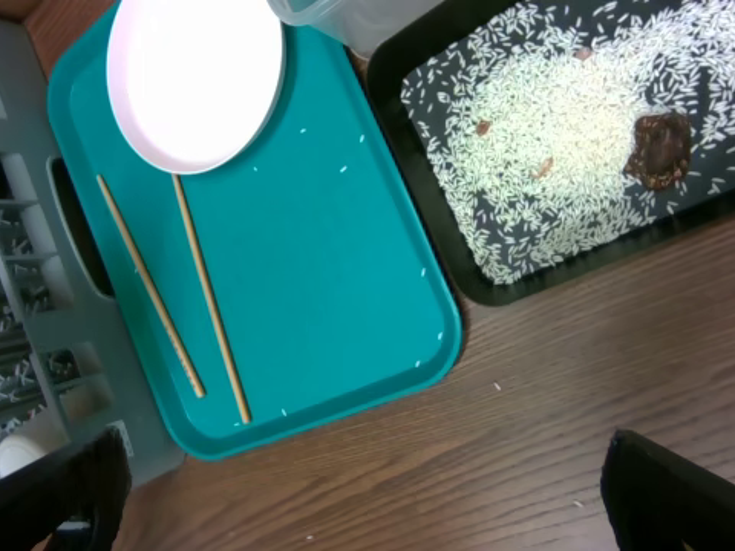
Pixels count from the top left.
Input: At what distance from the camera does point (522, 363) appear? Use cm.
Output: Point (522, 363) sits about 35 cm away.
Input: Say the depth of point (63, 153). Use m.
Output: Looks like 0.48 m.
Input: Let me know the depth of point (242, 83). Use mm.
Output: Roughly 404 mm from the viewpoint.
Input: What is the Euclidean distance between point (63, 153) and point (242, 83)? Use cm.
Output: Looks like 21 cm.
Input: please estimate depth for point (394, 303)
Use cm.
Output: Its depth is about 38 cm.
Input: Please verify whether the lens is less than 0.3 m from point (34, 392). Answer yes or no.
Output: No
